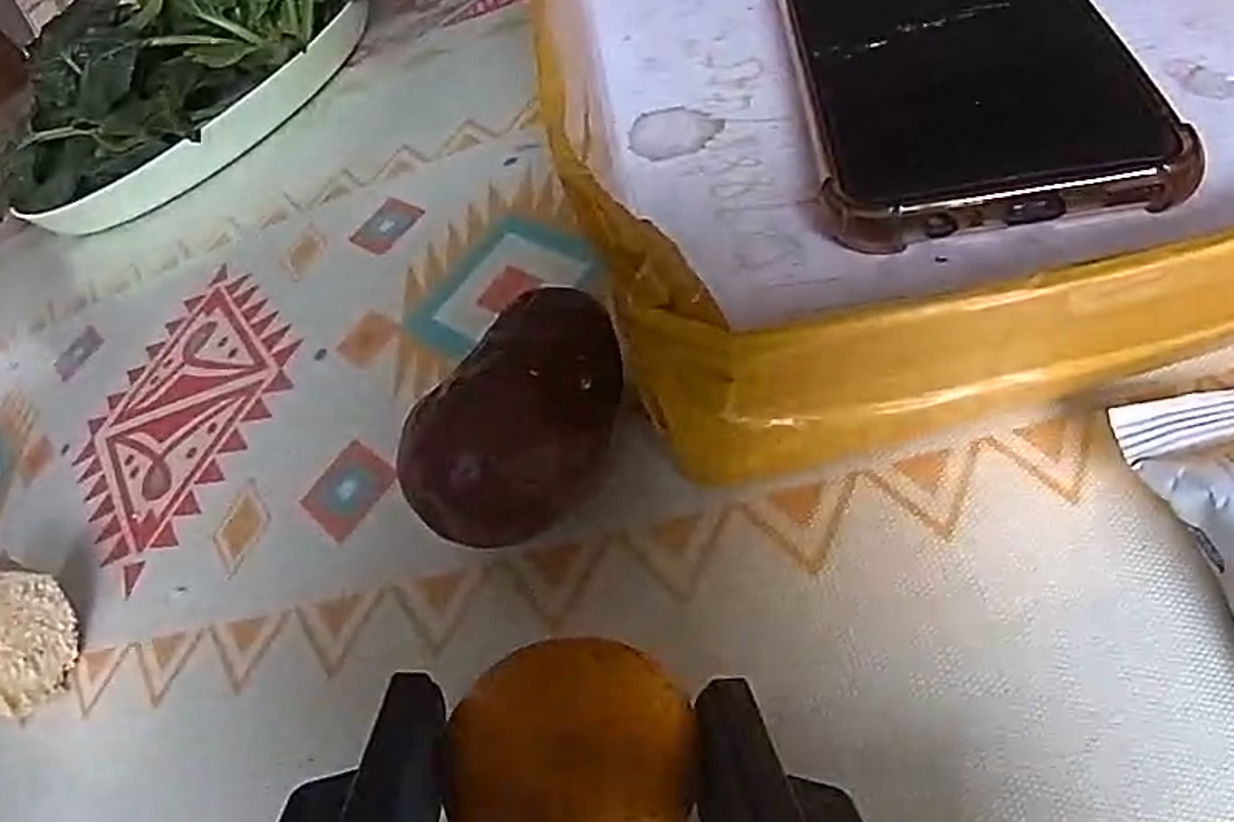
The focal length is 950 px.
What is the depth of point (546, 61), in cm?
18.0
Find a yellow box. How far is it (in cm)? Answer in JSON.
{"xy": [1086, 334], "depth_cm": 11.8}
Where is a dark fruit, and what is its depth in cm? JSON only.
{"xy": [514, 419], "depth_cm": 14.6}
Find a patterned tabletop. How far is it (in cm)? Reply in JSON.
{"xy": [962, 612], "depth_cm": 12.8}
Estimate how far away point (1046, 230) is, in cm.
15.8
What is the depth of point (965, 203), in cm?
15.9
